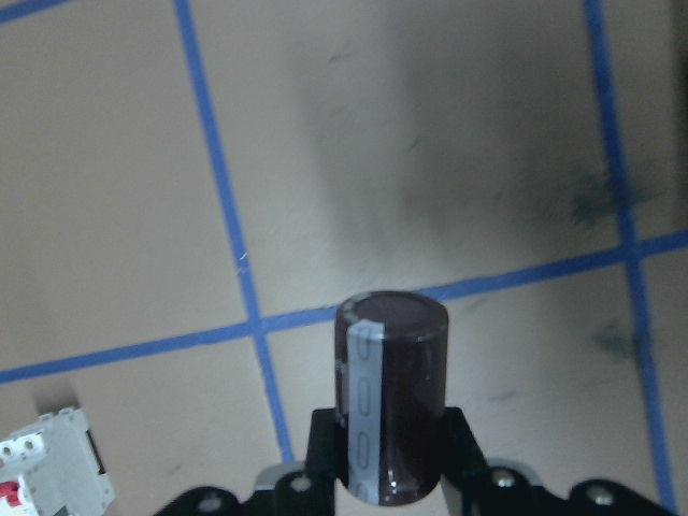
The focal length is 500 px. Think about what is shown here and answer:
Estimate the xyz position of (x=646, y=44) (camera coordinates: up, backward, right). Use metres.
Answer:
(0.122, -0.284, 0.171)

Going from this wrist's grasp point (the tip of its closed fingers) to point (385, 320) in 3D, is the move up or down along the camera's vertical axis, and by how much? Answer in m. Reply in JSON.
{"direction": "up", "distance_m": 0.042}

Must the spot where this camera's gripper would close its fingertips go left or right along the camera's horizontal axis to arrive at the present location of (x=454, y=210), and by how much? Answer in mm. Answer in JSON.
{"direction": "right", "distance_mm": 54}

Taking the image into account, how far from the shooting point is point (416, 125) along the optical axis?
30.8cm

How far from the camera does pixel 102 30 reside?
1.058 ft

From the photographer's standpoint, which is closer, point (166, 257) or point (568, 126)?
point (568, 126)

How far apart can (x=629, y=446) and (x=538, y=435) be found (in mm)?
58

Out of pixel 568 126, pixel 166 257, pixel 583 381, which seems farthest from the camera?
pixel 166 257

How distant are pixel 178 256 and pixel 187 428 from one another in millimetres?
124

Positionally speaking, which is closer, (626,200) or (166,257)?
(626,200)

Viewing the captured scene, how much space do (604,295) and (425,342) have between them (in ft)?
0.76

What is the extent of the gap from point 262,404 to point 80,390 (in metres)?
0.14

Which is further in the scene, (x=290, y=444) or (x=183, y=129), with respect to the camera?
(x=290, y=444)

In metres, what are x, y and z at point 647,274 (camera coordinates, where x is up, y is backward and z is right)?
(-0.011, -0.303, 0.183)

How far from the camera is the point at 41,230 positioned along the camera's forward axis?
348mm

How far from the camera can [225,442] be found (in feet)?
1.16

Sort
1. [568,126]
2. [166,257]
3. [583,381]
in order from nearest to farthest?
[568,126], [583,381], [166,257]

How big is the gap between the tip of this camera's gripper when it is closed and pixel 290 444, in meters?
0.21

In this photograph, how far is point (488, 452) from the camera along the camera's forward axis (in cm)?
33.2

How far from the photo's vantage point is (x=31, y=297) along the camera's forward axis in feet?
1.17

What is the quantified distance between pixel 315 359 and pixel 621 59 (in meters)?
0.26

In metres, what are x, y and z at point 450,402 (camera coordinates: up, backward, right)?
(-0.097, -0.331, 0.068)

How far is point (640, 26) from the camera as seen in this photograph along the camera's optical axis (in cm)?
28.4

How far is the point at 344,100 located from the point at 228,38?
0.08 meters

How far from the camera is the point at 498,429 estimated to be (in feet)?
1.08

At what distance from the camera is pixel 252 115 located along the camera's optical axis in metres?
0.32

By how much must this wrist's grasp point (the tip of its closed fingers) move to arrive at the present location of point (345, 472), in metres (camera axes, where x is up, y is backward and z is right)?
(0.000, 0.026, -0.013)
